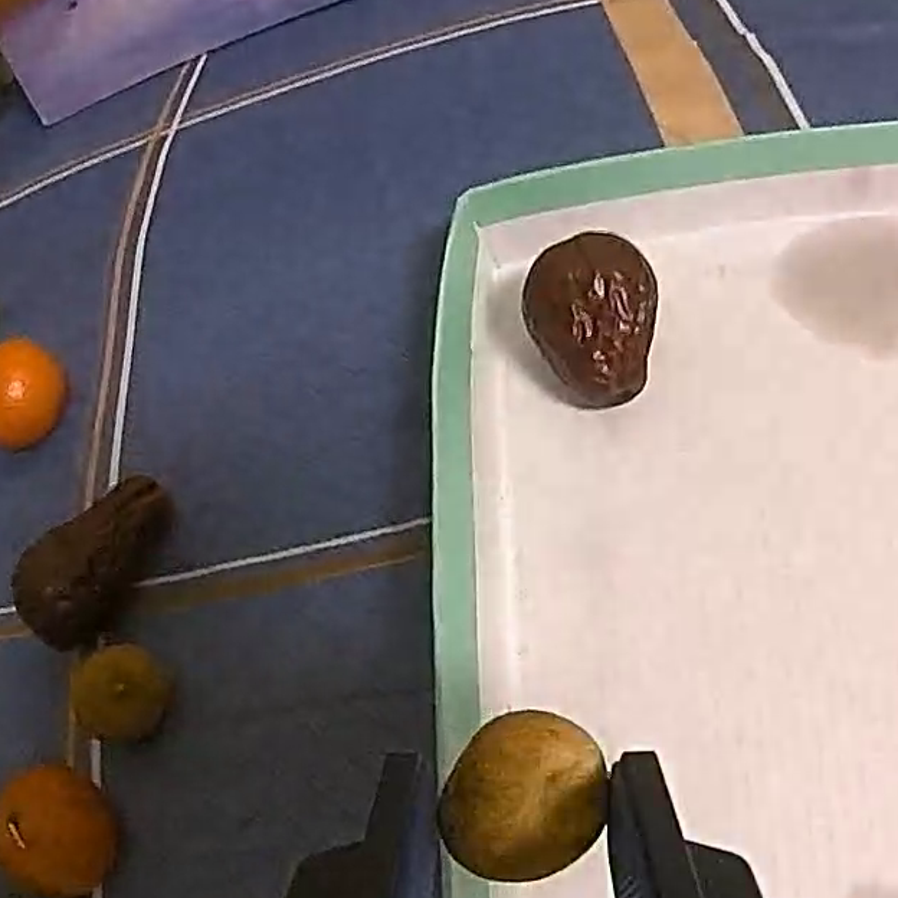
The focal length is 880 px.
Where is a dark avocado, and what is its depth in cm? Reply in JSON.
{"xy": [592, 317], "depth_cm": 20.6}
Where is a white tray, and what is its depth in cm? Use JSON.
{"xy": [805, 148], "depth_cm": 21.7}
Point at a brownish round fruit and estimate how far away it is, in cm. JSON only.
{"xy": [524, 796], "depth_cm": 11.5}
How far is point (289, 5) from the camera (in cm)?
35.5
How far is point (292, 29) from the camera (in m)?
0.358
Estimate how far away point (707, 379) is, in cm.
21.9
